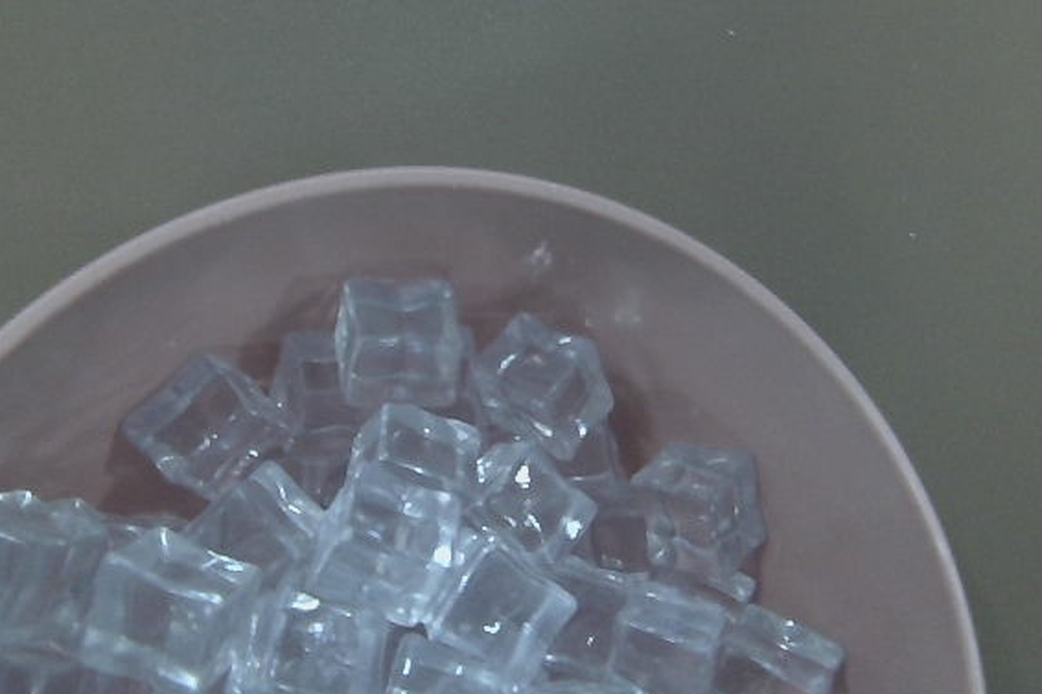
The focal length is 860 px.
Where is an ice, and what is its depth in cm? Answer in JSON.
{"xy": [540, 380], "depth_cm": 19.0}
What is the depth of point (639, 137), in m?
0.28
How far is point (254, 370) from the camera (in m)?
0.19
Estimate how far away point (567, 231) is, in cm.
16.4
